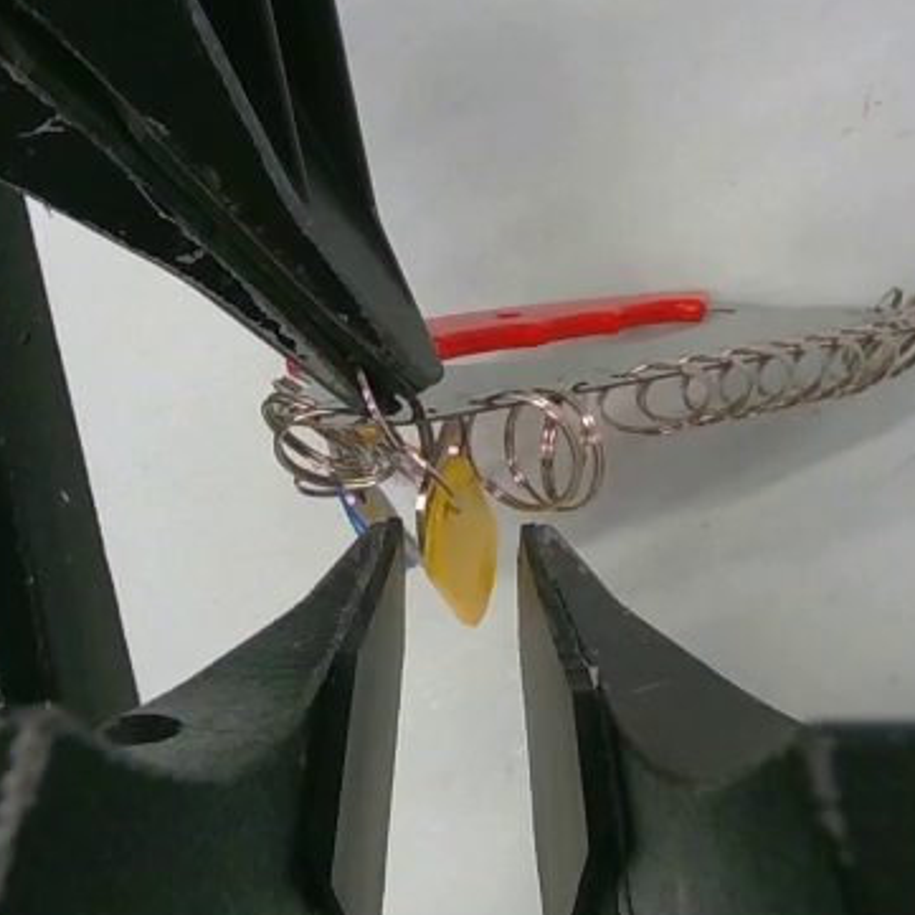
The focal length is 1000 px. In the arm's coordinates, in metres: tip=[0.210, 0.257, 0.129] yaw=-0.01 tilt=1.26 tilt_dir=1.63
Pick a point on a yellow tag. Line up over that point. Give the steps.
Yellow tag: pixel (460, 533)
Going straight down, the gripper lands at: (498, 585)
Error right in the picture ≈ -0.005 m
Error up in the picture ≈ 0.006 m
Picture right, in the arm's axes = (cos(yaw), sin(yaw)) = (cos(-0.01), sin(-0.01)) = (1.000, -0.010)
Picture up, in the arm's axes = (-sin(yaw), cos(yaw)) = (0.010, 1.000)
Move = error right · picture right + error up · picture up = -0.005 · (1.000, -0.010) + 0.006 · (0.010, 1.000) = (-0.005, 0.006) m
New position = tip + move = (0.210, 0.257) + (-0.005, 0.006) = (0.205, 0.263) m
Length of the move = √((-0.005)² + 0.006²) = 0.008 m
Lined up before the move (within 0.02 m)? 0.008 < 0.02, so yes
